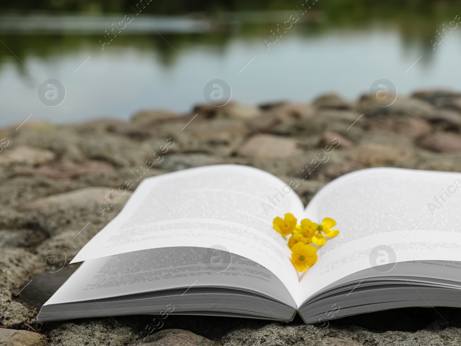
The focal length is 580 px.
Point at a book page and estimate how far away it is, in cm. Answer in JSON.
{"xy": [166, 276], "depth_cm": 28.4}
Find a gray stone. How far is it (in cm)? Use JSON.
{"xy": [77, 199], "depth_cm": 42.7}
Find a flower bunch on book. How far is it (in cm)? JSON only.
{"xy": [304, 238], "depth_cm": 31.1}
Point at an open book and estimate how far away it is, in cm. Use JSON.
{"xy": [256, 268], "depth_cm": 28.5}
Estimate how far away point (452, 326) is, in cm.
27.7
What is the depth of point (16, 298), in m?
0.30
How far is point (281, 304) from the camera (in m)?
0.27
